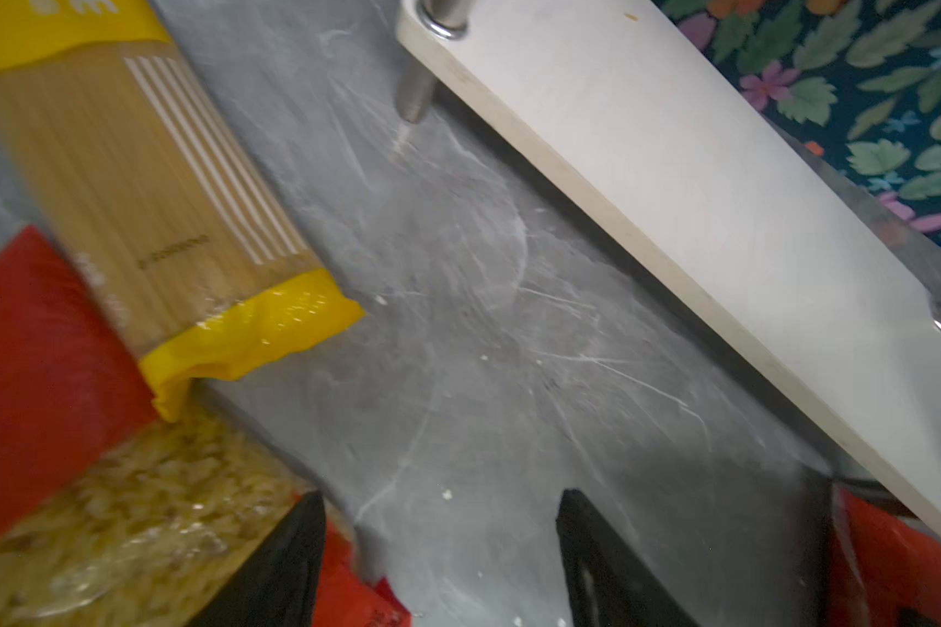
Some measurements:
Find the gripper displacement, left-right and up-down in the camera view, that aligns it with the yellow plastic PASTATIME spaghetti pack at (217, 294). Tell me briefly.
Just 90 mm to the left and 24 mm up.
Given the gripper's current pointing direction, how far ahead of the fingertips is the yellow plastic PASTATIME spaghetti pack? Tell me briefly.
73 mm or so.
